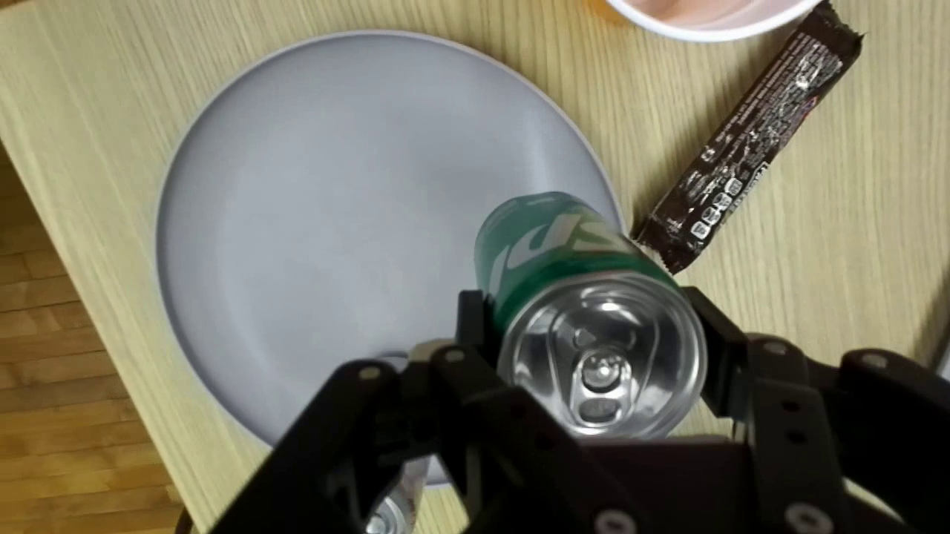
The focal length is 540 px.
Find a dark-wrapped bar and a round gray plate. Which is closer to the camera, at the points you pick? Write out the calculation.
Dark-wrapped bar: pixel (750, 140), depth ≈ 25.5 cm
Round gray plate: pixel (356, 186), depth ≈ 29.8 cm
Depths: 25.5 < 29.8
Closer: dark-wrapped bar
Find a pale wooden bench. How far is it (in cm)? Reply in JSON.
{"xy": [876, 222], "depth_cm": 29.0}
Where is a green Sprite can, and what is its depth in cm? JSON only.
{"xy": [590, 318], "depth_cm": 14.0}
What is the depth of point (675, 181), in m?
0.290
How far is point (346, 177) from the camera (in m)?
0.297
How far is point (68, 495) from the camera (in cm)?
129.8
